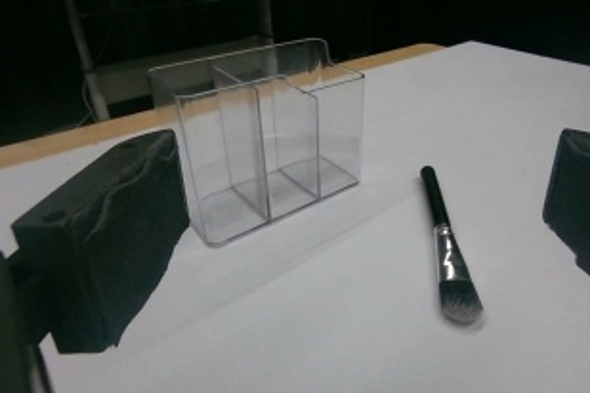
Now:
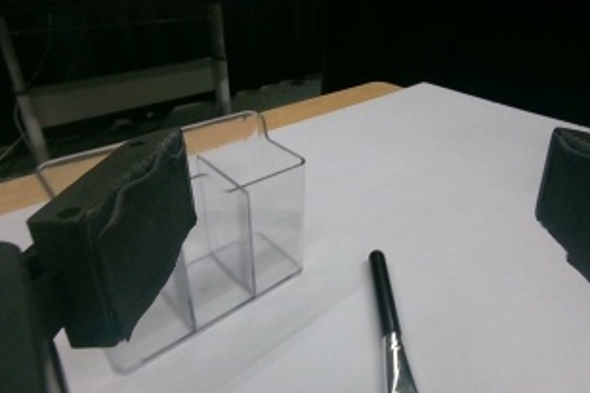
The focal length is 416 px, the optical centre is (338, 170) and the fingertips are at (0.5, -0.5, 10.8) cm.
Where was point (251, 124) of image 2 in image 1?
[316, 52]
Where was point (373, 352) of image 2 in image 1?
[425, 239]
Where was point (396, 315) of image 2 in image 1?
[445, 211]
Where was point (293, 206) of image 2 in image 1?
[351, 134]
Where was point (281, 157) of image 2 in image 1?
[344, 73]
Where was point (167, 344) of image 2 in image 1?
[246, 229]
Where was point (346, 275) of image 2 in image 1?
[400, 186]
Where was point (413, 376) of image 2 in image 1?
[461, 253]
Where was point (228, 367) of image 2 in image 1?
[299, 248]
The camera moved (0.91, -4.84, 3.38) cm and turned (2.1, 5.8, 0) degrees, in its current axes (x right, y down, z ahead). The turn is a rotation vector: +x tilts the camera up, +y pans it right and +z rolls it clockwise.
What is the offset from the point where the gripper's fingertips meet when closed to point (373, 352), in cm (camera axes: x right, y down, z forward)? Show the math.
Same point in image 1: (425, 239)
Lens distortion: small
With the camera's turn undone = (425, 239) rotated by (-2.1, -5.8, 0) degrees = (382, 254)
Parallax in y = 254 − 352 = -98 px
Pixels from centre = 254 − 170 = 84 px
Depth = (focal length × move down − pixels from centre × move ahead) / parallax = (416 × (-4.84) − 84 × 3.38) / (-98) = (-2013.44 − 283.92) / (-98) = -2297.36 / (-98) = 23.4 cm
Right of the camera = (x − centre x) × depth / focal length = (373 − 338) × 23.4 / 416 = 2.0 cm
Down from the camera = (y − centre y) × depth / focal length = (352 − 170) × 23.4 / 416 = 10.2 cm
From the fingertips = (right, down, depth) − fingertips = (2.0, 10.2, 23.4) − (0.5, -0.5, 10.8) = (1.5, 10.7, 12.6) cm
Between the fingers? no
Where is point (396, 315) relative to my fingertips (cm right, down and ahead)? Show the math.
Same point in image 1: (445, 211)
Lens distortion: small
With the camera's turn undone = (445, 211) rotated by (-2.1, -5.8, 0) degrees = (401, 225)
Parallax in y = 225 − 315 = -90 px
Pixels from centre = 225 − 170 = 55 px
Depth = (focal length × move down − pixels from centre × move ahead) / parallax = (416 × (-4.84) − 55 × 3.38) / (-90) = (-2013.44 − 185.9) / (-90) = -2199.34 / (-90) = 24.4 cm
Right of the camera = (x − centre x) × depth / focal length = (396 − 338) × 24.4 / 416 = 3.4 cm
Down from the camera = (y − centre y) × depth / focal length = (315 − 170) × 24.4 / 416 = 8.5 cm
From the fingertips = (right, down, depth) − fingertips = (3.4, 8.5, 24.4) − (0.5, -0.5, 10.8) = (2.9, 9.0, 13.6) cm
Between the fingers? no
